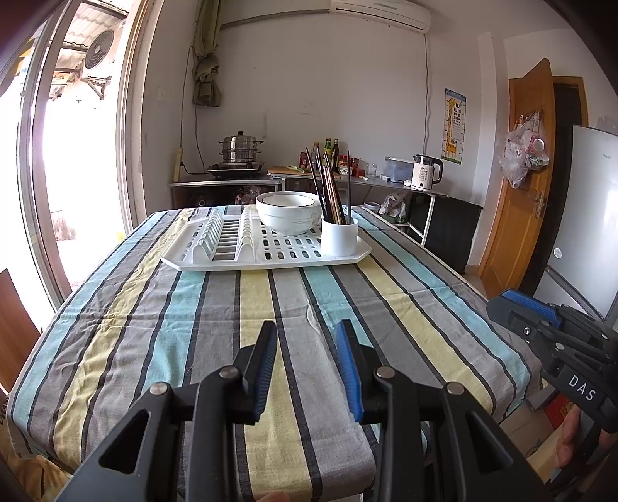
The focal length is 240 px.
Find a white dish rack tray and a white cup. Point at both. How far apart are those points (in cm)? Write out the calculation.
White dish rack tray: pixel (217, 241), depth ≈ 46.3 cm
White cup: pixel (338, 239), depth ≈ 41.4 cm
Offset across the image ≈ 23.7 cm
Depth offset = 46.3 − 41.4 = 4.9 cm
Straight-line distance = √(offset across the image² + depth offset²) = √(23.7² + 4.9²) = 24.2 cm
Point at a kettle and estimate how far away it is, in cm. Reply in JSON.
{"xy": [423, 170], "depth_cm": 130.5}
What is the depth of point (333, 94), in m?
1.457
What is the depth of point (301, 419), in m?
0.170
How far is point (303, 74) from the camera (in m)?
1.377
